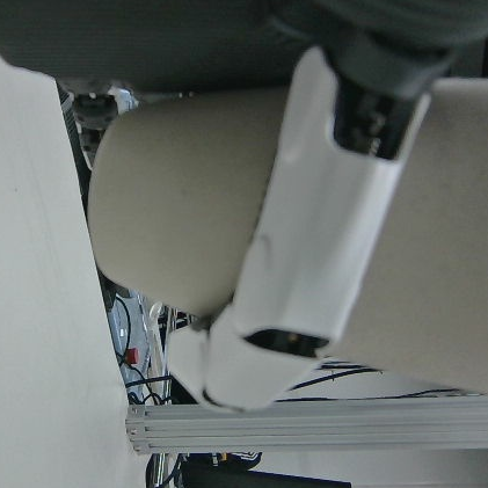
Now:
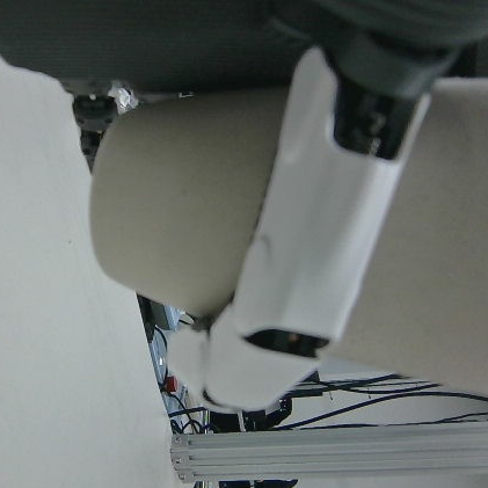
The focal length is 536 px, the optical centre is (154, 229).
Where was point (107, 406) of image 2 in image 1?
[53, 372]
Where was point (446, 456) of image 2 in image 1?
[407, 430]
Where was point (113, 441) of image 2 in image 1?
[59, 409]
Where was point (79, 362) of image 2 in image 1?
[20, 322]
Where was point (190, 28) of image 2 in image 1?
on the gripper
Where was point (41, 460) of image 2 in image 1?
out of view
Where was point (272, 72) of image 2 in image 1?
on the gripper
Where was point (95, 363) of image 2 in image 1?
[40, 325]
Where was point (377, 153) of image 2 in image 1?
on the gripper
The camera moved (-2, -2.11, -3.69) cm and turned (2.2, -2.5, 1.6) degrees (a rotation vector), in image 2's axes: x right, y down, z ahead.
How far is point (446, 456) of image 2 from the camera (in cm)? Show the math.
Match in image 1: (407, 430)
Lens distortion: small
With the camera's turn undone = (407, 430) rotated by (-2.2, 2.5, -1.6) degrees = (446, 451)
Shift in y = 451 - 456 = -5 px, too small to triangulate
Depth ~ 66.6 cm
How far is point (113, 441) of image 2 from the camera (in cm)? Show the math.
Match in image 1: (59, 409)
Lens distortion: small
With the camera's turn undone = (59, 409) rotated by (-2.2, 2.5, -1.6) degrees = (87, 433)
Shift in x = 87 - 113 = -26 px
Pixels from centre = 87 - 154 = -67 px
Depth = (focal length * move right - pixels from centre * move ahead) / shift = (536 * (-2) - (-67) * (-3.69)) / (-26) = (-1072 - 247.23) / (-26) = -1319.23 / (-26) = 50.7 cm
